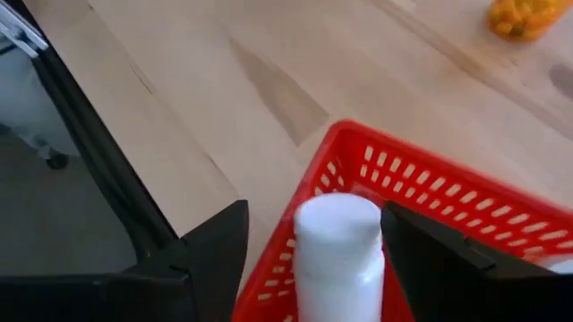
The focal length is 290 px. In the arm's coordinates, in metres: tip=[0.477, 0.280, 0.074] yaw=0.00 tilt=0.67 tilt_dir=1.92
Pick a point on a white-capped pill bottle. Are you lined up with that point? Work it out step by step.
White-capped pill bottle: at (338, 234)
Going straight down, the gripper lands at: (323, 213)
Gap right in the image: about 0.006 m
Gap up in the image: about -0.009 m
Image right, in the arm's axes = (cos(yaw), sin(yaw)) = (cos(0.00), sin(0.00)) = (1.000, 0.000)
Image up, in the arm's axes = (-sin(yaw), cos(yaw)) = (0.000, 1.000)
Move = gap right * image right + gap up * image up = 0.006 * (1.000, 0.000) + (-0.009) * (0.000, 1.000) = (0.006, -0.009) m
New position = tip + move = (0.477, 0.280) + (0.006, -0.009) = (0.483, 0.271) m
Length of the move = sqrt(0.006^2 + (-0.009)^2) = 0.011 m
Lined up (within 0.02 m)? 0.011 < 0.02, so yes
